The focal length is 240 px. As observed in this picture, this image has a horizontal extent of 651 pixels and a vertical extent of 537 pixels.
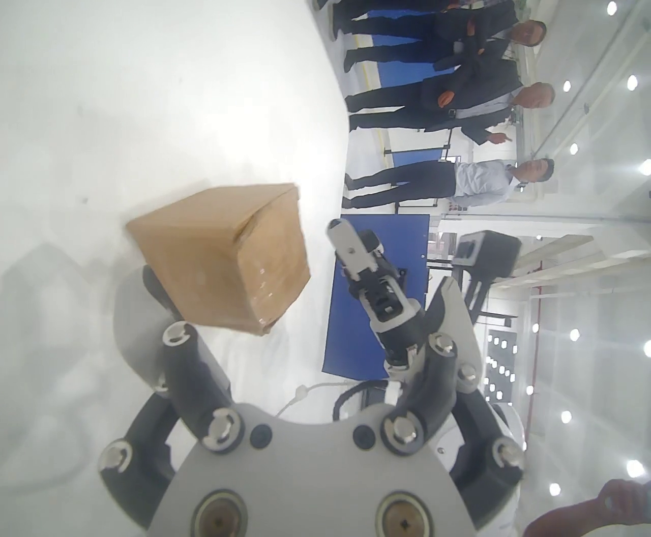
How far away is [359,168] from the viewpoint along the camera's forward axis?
9.523 ft

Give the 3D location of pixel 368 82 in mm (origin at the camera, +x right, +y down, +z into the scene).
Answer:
(635, -2235, 2845)

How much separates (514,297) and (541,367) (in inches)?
63.40

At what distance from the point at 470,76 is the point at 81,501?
2357mm

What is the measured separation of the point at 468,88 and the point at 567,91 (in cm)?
382.6

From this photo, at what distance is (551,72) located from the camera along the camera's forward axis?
3567 mm

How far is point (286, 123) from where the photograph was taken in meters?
0.306

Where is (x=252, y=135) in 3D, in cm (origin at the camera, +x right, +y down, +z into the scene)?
(-6.6, -13.7, 24.9)

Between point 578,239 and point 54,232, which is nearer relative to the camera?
point 54,232

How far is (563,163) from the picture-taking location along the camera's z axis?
4088 mm

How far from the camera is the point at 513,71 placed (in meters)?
1.446

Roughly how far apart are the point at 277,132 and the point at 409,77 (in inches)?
126.99

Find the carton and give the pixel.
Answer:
(224, 255)

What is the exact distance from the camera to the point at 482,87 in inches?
60.68

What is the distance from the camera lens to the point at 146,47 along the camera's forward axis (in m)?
0.143

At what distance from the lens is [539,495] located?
3953 millimetres

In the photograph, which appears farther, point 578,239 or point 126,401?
point 578,239
